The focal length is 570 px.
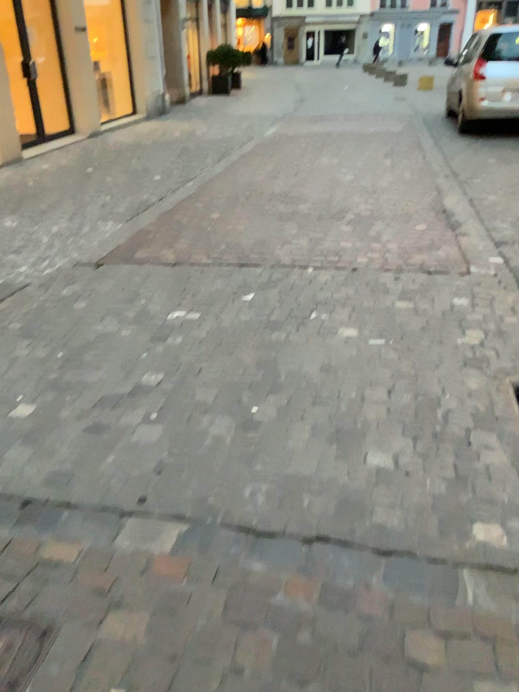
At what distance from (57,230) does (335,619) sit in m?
4.07

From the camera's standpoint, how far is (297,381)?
8.04 ft

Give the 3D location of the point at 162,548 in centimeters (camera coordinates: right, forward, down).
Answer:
(-28, 163, 60)

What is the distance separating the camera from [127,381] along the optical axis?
2.50 m

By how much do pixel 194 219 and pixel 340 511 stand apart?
11.1ft

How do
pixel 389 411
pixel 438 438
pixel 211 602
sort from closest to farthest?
1. pixel 211 602
2. pixel 438 438
3. pixel 389 411

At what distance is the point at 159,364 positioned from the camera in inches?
103

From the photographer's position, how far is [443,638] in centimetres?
138

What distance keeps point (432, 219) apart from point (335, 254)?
3.59ft

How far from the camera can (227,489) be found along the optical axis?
186cm

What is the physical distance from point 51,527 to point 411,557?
1.06m

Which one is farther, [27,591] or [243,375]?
[243,375]

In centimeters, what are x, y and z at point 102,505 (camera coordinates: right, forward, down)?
(-49, 180, 53)

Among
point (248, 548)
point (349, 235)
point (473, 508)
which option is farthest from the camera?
point (349, 235)

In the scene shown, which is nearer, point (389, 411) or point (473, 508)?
point (473, 508)

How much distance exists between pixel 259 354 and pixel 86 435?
888 mm

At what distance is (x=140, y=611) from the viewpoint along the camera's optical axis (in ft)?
4.73

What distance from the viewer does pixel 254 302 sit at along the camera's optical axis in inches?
128

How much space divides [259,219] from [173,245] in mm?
780

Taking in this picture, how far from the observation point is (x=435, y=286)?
3.47 m

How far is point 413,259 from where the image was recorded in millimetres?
3896

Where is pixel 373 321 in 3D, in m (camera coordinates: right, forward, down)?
(0.60, 2.99, -0.09)

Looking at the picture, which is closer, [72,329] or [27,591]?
[27,591]
